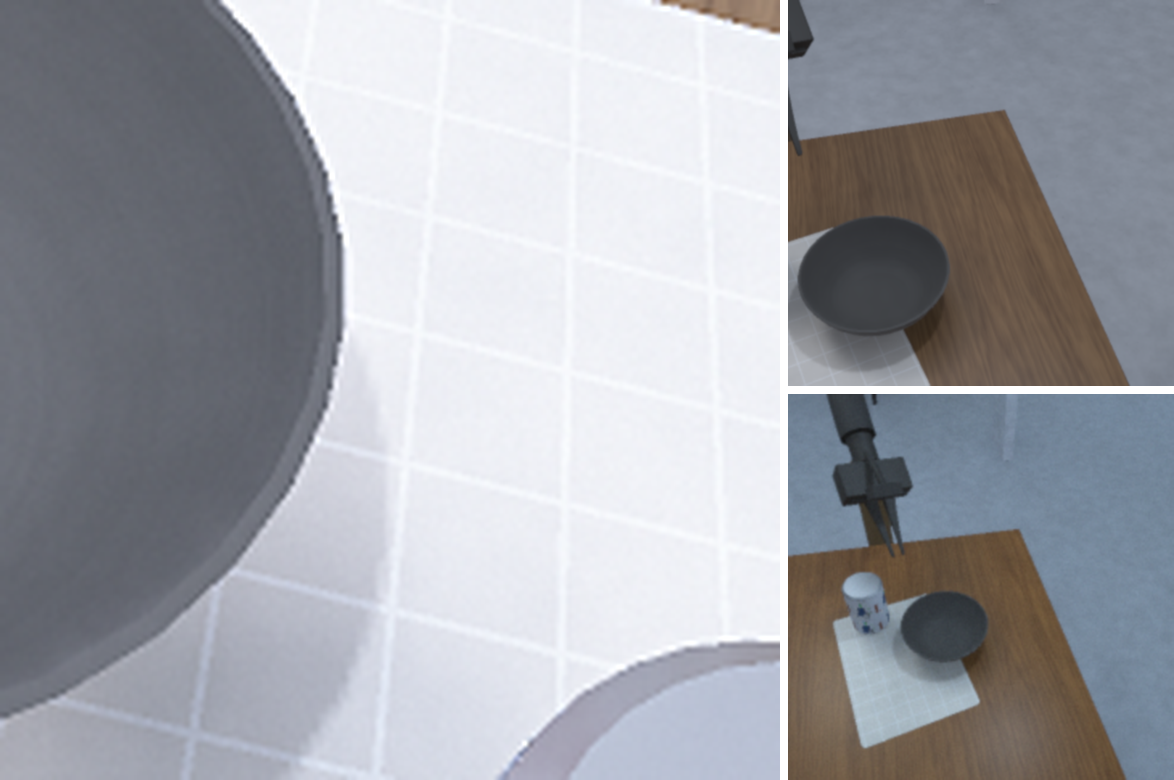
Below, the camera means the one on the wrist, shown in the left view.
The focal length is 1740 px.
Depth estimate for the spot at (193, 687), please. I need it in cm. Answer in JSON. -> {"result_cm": 27.0}
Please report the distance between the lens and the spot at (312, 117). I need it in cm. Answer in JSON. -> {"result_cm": 34.4}
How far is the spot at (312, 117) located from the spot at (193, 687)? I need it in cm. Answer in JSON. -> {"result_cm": 12.5}
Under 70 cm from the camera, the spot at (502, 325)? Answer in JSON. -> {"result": true}
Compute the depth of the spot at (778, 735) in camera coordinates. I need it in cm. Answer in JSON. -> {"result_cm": 16.4}
